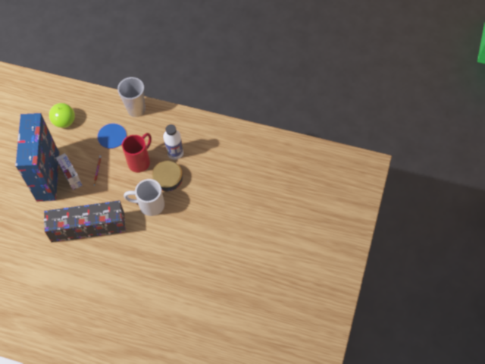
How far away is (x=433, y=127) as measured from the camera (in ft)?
9.738

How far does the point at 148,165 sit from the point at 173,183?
0.357 ft

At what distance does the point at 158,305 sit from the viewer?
2.021 metres

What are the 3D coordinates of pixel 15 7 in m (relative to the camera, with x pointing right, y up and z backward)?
(-0.975, 0.747, -3.289)

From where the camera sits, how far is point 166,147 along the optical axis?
218.5 centimetres

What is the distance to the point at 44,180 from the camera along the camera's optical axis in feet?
6.761

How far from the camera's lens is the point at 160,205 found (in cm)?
211.4

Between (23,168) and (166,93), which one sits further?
(166,93)

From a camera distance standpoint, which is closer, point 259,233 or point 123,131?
point 259,233

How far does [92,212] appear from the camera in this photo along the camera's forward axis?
206.6 cm

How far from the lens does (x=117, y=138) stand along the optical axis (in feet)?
7.404

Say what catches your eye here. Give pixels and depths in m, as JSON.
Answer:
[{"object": "coaster", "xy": [111, 136], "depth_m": 2.261}, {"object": "can", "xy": [167, 175], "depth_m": 2.160}]

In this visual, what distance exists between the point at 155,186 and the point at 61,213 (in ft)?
0.870

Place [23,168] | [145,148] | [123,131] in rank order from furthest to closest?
1. [123,131]
2. [145,148]
3. [23,168]

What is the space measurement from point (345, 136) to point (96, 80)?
1.029 m

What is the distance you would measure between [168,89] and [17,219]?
109.6 cm

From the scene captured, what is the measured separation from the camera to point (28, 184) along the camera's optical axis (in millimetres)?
2075

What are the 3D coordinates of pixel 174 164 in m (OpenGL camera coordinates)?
(-0.193, 0.051, -2.177)
